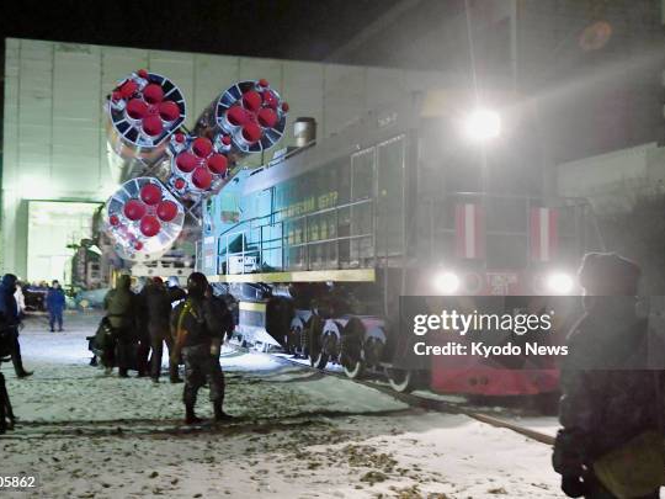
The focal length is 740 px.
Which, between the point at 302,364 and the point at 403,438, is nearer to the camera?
the point at 403,438

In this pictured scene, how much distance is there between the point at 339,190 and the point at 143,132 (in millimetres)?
7548

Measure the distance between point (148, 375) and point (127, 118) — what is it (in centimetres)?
773

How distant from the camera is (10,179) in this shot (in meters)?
34.3

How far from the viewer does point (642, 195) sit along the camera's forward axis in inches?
1061

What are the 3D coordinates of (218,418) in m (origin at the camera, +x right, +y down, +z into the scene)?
(-1.23, 1.82, 7.94)

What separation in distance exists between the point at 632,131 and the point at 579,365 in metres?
35.7

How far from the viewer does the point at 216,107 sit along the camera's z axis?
17.2 meters

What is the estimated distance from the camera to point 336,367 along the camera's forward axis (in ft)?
43.4

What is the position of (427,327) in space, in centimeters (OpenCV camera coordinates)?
(113, 92, 870)

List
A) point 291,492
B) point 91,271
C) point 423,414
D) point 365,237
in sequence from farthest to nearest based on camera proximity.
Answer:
point 91,271 > point 365,237 > point 423,414 > point 291,492

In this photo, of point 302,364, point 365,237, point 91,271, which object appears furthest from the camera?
point 91,271

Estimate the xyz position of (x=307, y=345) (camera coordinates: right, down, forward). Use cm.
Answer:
(-44, 169, 1295)

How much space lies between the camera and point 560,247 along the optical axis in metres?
9.79

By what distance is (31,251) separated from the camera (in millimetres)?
35132

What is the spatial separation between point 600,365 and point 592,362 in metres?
0.03

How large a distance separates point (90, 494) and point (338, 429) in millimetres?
2890

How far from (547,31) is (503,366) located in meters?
29.9

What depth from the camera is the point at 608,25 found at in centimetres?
3574

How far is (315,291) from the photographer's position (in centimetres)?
1280

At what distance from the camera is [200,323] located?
7962mm

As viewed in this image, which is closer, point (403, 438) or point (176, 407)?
point (403, 438)
